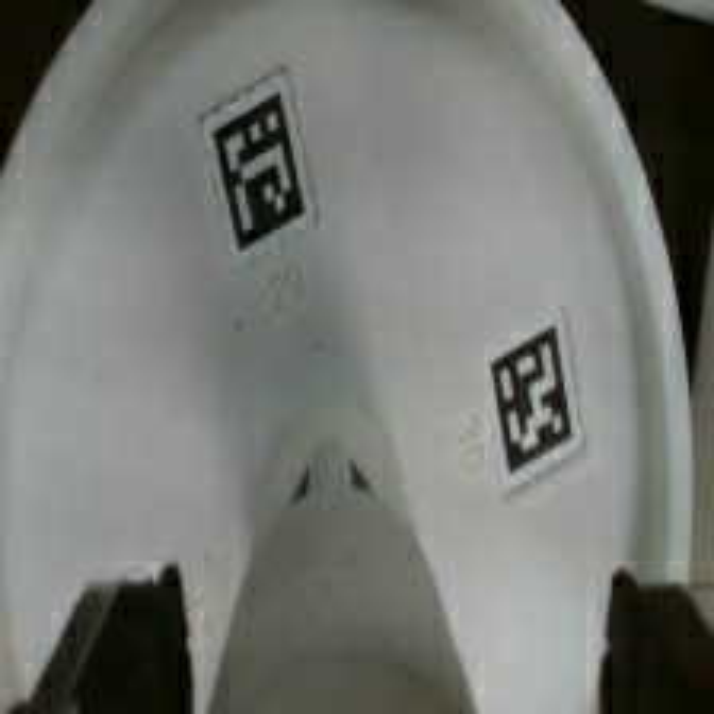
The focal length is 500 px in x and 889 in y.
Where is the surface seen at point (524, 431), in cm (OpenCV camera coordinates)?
(4.9, 1.4, 15.2)

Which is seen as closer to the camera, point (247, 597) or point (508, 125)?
point (247, 597)

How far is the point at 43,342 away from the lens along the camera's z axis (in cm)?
14.1

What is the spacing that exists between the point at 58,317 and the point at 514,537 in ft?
0.449

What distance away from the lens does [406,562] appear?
8.1cm

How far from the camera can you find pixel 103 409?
14.4cm

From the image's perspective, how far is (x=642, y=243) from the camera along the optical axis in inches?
5.46

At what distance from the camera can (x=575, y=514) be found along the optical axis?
15.4 centimetres

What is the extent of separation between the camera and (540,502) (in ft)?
0.504

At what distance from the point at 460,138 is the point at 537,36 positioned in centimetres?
2.5

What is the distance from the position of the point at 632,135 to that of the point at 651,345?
3.6 centimetres

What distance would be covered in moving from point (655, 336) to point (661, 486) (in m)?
0.025

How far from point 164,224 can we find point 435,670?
10.9 centimetres

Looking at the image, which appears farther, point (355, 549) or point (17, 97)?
point (17, 97)

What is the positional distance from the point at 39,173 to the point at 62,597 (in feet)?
0.225

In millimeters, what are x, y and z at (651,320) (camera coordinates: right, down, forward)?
(81, -5, 141)

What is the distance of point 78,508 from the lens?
0.146 meters

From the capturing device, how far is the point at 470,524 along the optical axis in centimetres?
15.3

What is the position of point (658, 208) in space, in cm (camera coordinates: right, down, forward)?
(8.9, -2.4, 15.2)

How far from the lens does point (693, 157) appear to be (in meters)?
0.151

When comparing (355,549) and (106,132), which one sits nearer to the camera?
(355,549)
